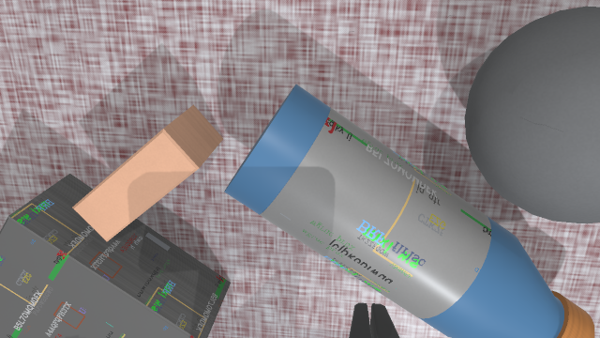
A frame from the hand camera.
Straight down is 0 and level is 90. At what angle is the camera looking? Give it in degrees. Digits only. 23
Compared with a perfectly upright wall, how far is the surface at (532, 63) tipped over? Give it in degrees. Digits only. 27
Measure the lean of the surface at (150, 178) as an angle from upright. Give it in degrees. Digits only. 90
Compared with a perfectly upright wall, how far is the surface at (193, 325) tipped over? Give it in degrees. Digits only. 0
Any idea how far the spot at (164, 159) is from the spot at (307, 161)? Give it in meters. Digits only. 0.053
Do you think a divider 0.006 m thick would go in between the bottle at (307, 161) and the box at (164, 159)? Yes
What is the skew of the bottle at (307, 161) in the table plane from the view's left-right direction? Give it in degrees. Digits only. 34
